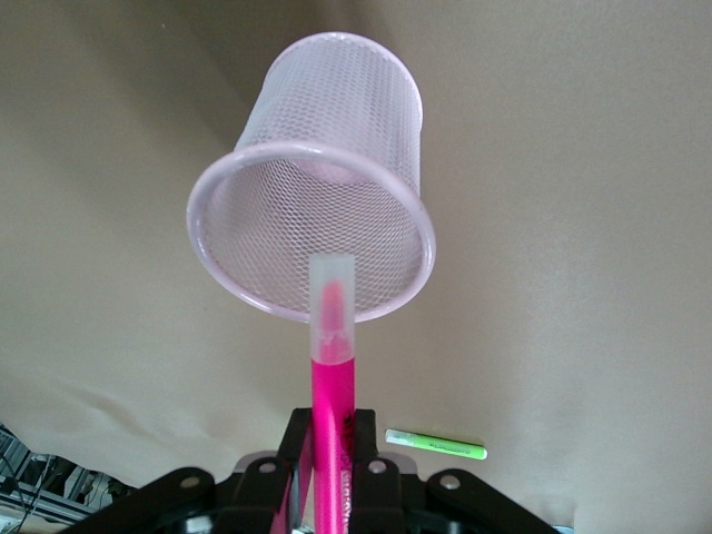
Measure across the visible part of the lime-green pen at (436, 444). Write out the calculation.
True span ≈ 12.9 cm
Edges: (386, 435), (486, 453)
Apparent span = √((486 − 386)² + (453 − 435)²) = 102 px
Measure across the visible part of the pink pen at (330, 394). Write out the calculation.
True span ≈ 1.4 cm
Edges: (313, 394), (354, 394)
Apparent span = 354 − 313 = 41 px
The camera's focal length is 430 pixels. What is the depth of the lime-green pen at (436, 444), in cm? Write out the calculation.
Depth = focal length × true span / apparent span = 430 × 12.9 / 102 = 54.4 cm
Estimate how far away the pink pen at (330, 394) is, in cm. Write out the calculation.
Depth = focal length × true span / apparent span = 430 × 1.4 / 41 = 14.7 cm
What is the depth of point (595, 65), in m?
0.19
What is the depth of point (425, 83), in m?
0.20
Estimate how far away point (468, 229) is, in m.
0.27
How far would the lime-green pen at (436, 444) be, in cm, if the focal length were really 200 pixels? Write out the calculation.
Depth = focal length × true span / apparent span = 200 × 12.9 / 102 = 25.3 cm
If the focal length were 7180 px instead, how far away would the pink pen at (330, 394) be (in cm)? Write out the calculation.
Depth = focal length × true span / apparent span = 7180 × 1.4 / 41 = 245.2 cm
